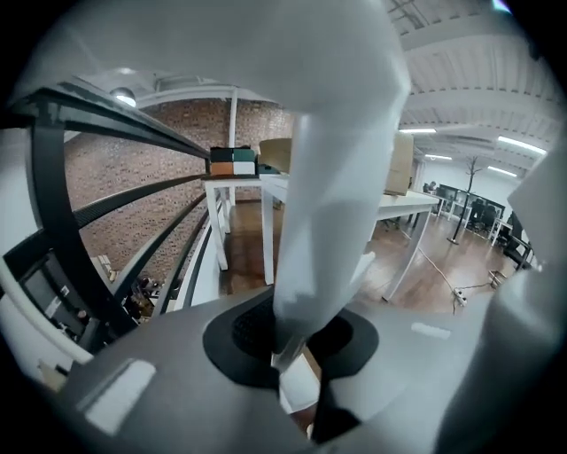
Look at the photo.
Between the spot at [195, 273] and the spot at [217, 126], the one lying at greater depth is the spot at [217, 126].
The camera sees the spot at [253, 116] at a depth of 2.56 m.
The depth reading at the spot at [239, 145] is 2.72 m.
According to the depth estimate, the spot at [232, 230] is 1.79 m from the camera.
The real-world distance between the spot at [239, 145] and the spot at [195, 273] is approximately 2.95 m.
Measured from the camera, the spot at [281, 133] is 2.93 m away.
